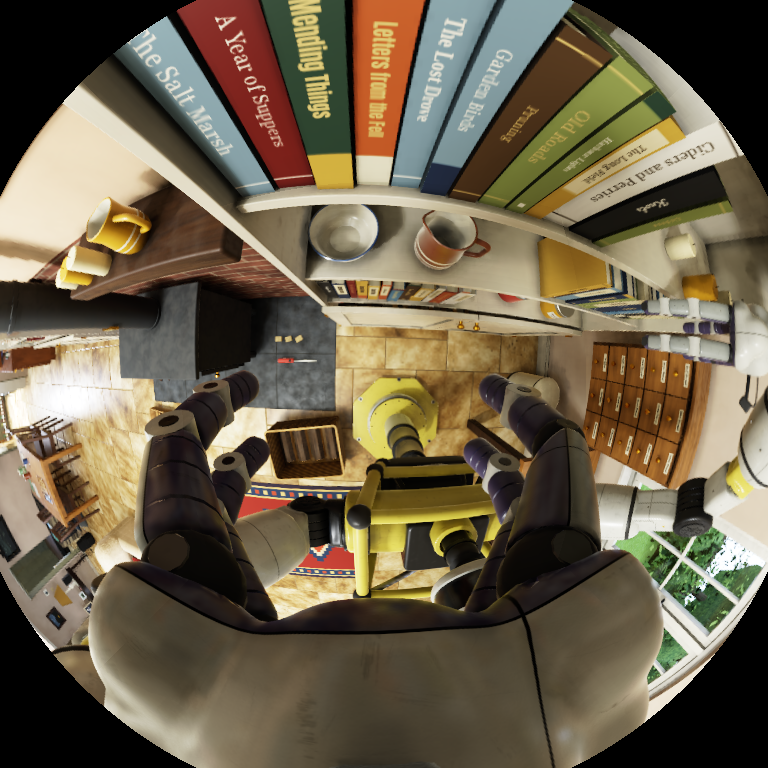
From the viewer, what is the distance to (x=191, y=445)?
0.270ft

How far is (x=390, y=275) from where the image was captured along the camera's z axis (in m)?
0.507

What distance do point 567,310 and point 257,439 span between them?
1.016 metres

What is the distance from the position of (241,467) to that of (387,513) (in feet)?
1.274

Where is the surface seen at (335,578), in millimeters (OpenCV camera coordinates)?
(-462, 1853, 1938)

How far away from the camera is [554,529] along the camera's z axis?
50 mm

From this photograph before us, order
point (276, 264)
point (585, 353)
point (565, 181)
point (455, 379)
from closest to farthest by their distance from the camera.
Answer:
point (565, 181) → point (276, 264) → point (585, 353) → point (455, 379)

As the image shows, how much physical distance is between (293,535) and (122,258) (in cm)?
66.0

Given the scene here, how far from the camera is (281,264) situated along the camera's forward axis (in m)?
0.354

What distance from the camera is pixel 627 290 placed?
0.332 meters

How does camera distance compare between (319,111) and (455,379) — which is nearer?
(319,111)

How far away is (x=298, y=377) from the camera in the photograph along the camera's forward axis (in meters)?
1.621

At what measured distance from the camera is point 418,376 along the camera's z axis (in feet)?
5.529

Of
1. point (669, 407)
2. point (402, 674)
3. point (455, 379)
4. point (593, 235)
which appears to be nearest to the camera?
point (402, 674)

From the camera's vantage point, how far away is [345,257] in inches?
18.87

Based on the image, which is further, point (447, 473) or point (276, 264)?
point (447, 473)

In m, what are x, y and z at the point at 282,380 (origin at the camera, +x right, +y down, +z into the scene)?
(-0.672, -0.023, 1.616)

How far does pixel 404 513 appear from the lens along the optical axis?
47.5cm

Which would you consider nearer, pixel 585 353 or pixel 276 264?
pixel 276 264

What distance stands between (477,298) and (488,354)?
0.947 meters

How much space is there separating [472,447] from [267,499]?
6.657 feet

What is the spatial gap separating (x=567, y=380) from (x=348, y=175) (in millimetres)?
1755

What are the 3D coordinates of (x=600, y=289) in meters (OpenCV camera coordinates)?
(0.447, -0.195, 0.374)
